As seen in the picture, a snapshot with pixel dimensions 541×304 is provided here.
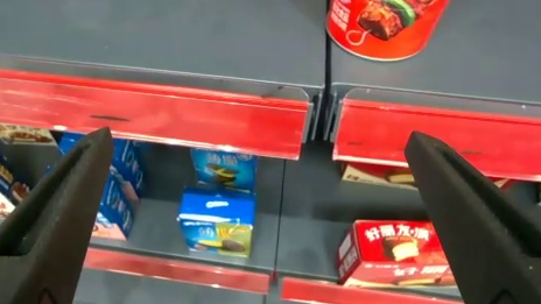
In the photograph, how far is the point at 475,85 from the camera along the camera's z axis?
0.24 meters

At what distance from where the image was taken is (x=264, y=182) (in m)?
0.65

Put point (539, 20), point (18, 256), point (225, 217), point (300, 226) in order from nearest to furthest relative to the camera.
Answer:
point (18, 256), point (539, 20), point (225, 217), point (300, 226)

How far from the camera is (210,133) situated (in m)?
0.24

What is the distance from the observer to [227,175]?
0.59 m

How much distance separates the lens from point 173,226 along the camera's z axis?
595 millimetres

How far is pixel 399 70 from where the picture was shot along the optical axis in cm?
24.0

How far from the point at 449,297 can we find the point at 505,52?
427mm

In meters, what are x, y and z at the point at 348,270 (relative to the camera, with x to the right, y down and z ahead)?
(0.105, 0.163, 0.533)

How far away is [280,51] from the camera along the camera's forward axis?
0.808 ft

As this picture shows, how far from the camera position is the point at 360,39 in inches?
9.29

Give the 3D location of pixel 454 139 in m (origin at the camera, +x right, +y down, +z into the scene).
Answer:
(0.108, -0.008, 0.236)

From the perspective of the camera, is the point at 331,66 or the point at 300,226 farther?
the point at 300,226

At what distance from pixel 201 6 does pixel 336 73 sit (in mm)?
110

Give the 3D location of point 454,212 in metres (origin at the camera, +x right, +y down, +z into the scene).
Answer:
(0.047, 0.016, 0.102)

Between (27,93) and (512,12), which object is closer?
(27,93)

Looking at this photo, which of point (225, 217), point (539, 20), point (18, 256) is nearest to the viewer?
point (18, 256)

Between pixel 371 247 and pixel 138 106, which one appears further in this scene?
pixel 371 247

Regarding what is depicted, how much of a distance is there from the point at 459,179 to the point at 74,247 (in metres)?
0.10

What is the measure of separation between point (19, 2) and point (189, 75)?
0.15 m

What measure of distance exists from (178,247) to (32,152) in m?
0.33

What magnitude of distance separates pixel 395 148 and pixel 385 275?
32.8 centimetres

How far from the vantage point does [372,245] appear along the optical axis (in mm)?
494
